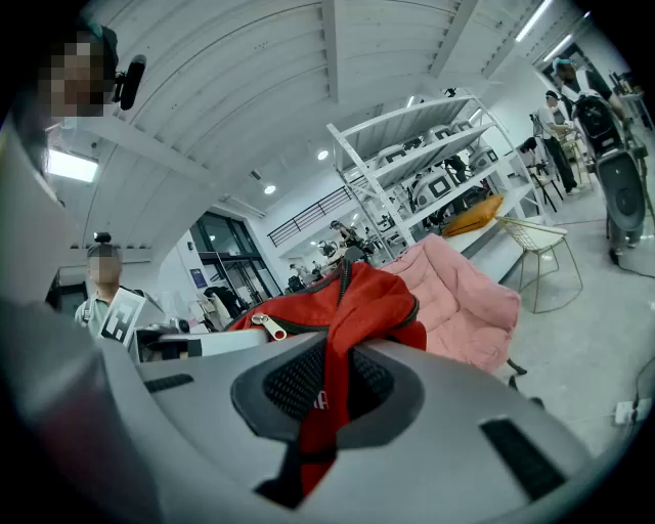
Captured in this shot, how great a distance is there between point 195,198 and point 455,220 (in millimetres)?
2977

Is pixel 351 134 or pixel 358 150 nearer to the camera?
pixel 351 134

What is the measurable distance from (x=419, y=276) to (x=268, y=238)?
645.4cm

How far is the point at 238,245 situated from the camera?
5068 mm

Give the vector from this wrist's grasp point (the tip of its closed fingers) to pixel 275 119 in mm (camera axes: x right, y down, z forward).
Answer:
(-616, -1594, 1218)

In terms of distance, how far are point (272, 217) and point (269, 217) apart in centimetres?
14.7

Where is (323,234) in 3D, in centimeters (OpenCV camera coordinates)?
(-32.6, -94.5, 644.0)

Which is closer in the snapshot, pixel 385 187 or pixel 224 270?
pixel 385 187

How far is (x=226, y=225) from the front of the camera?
16.252 feet

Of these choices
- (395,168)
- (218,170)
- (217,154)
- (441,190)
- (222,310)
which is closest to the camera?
(395,168)

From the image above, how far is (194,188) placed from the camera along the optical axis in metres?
1.439

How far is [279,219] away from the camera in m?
6.397

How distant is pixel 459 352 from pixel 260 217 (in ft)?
24.336

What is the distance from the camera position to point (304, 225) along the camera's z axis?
250.94 inches

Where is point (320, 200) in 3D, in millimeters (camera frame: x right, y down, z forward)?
(-459, -2426, 6309)

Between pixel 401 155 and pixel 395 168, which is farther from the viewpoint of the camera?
pixel 401 155

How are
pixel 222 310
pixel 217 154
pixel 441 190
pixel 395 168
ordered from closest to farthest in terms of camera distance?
pixel 395 168 → pixel 441 190 → pixel 217 154 → pixel 222 310

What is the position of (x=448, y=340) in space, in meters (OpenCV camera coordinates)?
(0.611, 0.434, 0.634)

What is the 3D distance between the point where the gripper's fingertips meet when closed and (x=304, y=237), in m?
6.440

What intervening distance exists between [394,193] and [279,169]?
166.97 inches

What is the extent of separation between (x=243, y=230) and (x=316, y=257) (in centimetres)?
322.4

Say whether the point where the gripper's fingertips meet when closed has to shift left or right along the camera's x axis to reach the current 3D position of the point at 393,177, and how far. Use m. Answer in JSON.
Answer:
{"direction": "right", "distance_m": 0.591}

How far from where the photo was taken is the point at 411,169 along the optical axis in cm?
137.0

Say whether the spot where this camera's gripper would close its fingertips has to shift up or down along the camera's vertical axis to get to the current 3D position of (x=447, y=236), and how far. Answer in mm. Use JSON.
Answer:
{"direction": "up", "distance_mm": 253}

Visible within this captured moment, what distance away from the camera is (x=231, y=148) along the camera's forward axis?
1383 mm

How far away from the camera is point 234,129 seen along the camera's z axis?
3.974 feet

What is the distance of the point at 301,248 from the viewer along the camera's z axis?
6.425m
